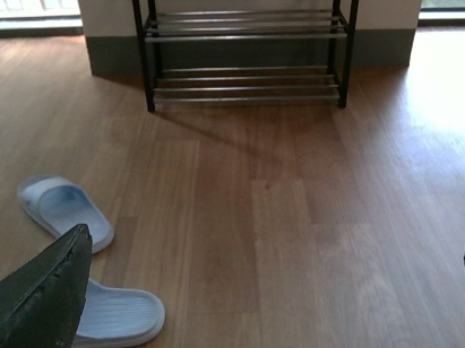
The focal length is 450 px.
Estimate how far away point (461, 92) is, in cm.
123.4
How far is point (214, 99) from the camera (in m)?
1.168
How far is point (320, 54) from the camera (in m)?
1.315
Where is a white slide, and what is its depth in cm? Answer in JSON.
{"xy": [54, 201], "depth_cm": 80.9}
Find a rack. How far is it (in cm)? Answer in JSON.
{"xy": [160, 88], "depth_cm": 123.4}
